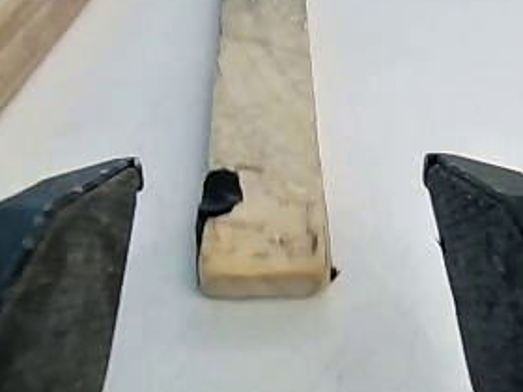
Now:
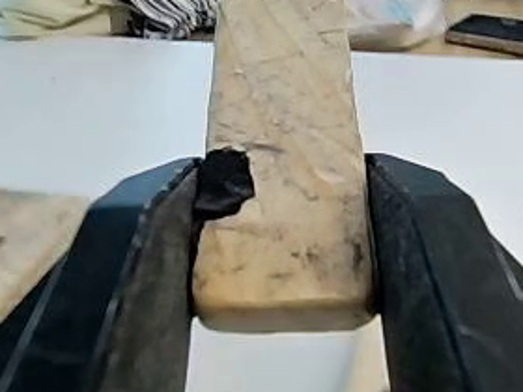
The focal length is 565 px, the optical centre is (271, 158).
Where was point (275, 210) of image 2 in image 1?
moved
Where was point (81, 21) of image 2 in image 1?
out of view
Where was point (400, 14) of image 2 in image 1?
out of view
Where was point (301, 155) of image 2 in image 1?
moved
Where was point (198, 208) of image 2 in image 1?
on the gripper
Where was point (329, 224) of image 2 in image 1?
moved
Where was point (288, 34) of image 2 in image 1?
moved
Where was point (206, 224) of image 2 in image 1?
on the gripper
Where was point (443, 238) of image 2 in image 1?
on the gripper
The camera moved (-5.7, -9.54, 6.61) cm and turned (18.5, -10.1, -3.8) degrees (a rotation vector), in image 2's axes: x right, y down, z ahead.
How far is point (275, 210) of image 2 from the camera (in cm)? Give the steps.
Same point in image 1: it moved, so can't triangulate
Depth: about 9.7 cm
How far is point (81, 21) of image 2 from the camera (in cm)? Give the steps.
Same point in image 1: out of view, so can't triangulate
Depth: about 54.6 cm
